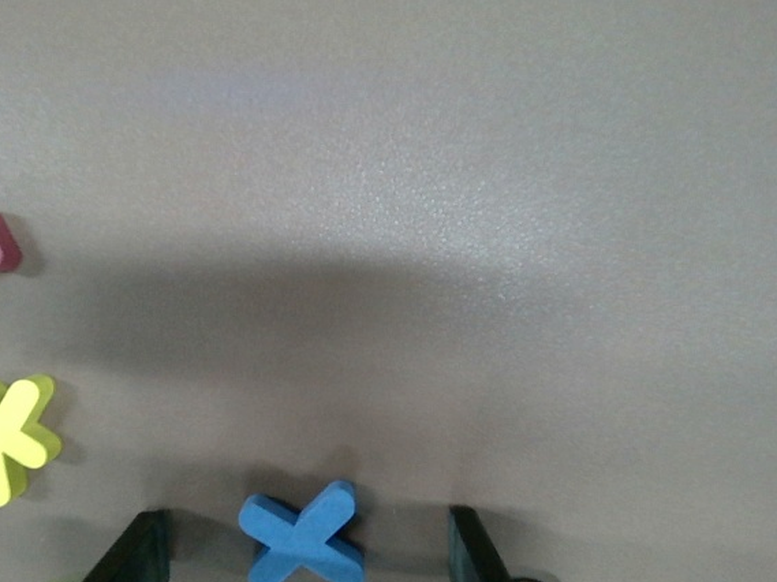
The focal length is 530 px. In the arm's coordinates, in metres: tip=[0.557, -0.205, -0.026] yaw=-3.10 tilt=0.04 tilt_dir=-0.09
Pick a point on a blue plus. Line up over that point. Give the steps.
Blue plus: pixel (299, 540)
Going straight down, the gripper lands at: (308, 522)
Error right in the image: about 0.000 m
Error up in the image: about 0.007 m, after correcting for the viewing angle (in raw pixels, the point is below the landing spot)
Image right, in the arm's axes = (cos(yaw), sin(yaw)) = (cos(-3.10), sin(-3.10)) = (-0.999, -0.042)
Image up, in the arm's axes = (-sin(yaw), cos(yaw)) = (0.042, -0.999)
Move = error right * image right + error up * image up = 0.000 * (-0.999, -0.042) + 0.007 * (0.042, -0.999) = (0.000, -0.007) m
Goal = tip + move = (0.557, -0.205) + (0.000, -0.007) = (0.557, -0.212) m
Length of the move = sqrt(0.000^2 + (-0.007)^2) = 0.007 m
Lined up before moving (within 0.02 m)? 0.007 < 0.02, so yes
